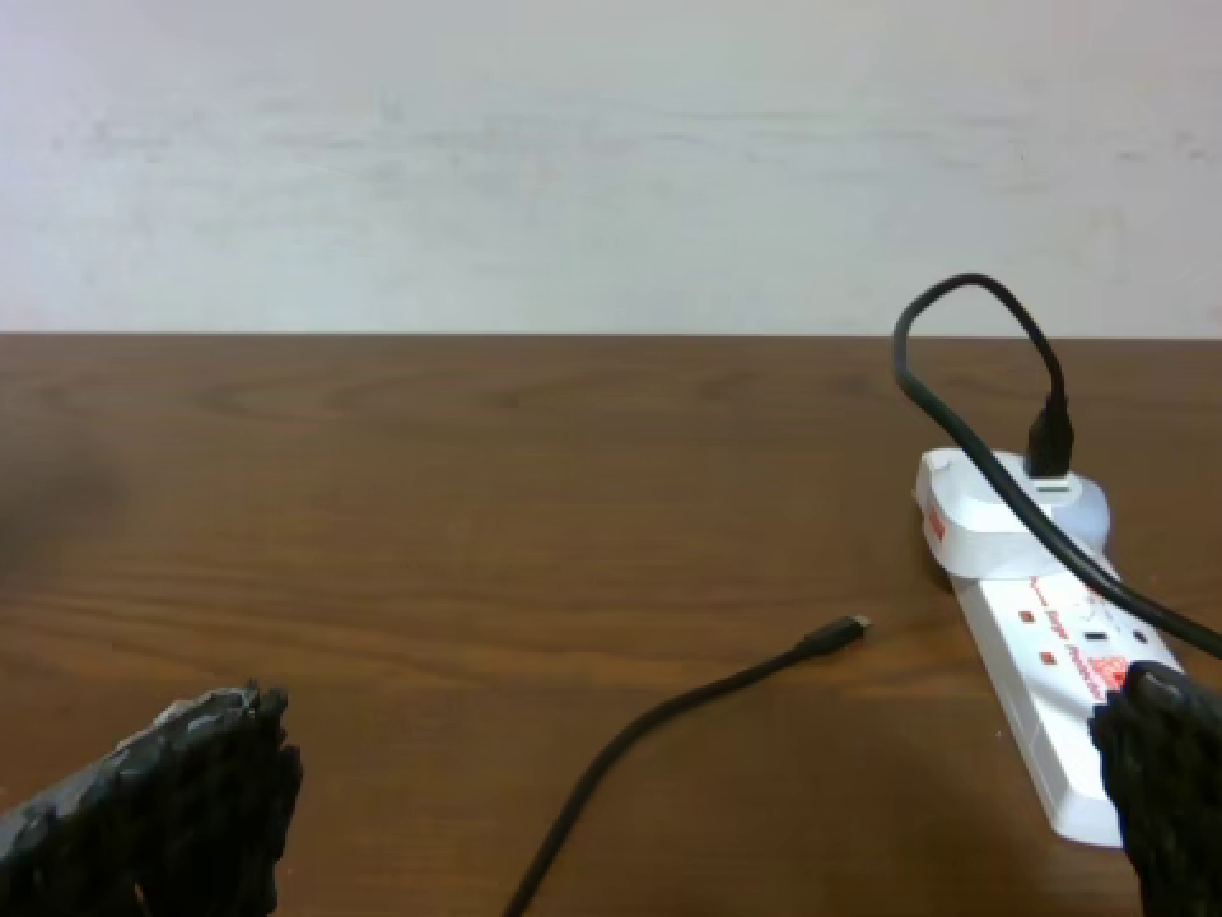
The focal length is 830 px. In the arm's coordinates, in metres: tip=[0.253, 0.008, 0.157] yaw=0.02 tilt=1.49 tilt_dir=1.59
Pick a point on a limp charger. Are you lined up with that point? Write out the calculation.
Limp charger: at (836, 632)
Spot straight below the gripper: below the picture
Offset right in the picture ≈ 0.062 m
Offset up in the picture ≈ 0.196 m
Picture right, in the arm's axes = (cos(yaw), sin(yaw)) = (cos(0.02), sin(0.02)) = (1.000, 0.020)
Picture up, in the arm's axes = (-sin(yaw), cos(yaw)) = (-0.020, 1.000)
Move = offset right × picture right + offset up × picture up = 0.062 × (1.000, 0.020) + 0.196 × (-0.020, 1.000) = (0.058, 0.197) m
Goal = tip + move = (0.253, 0.008) + (0.058, 0.197) = (0.311, 0.205) m
Length of the move = √(0.058² + 0.197²) = 0.205 m
Lined up (within 0.02 m)? 0.205 ≥ 0.02, so no
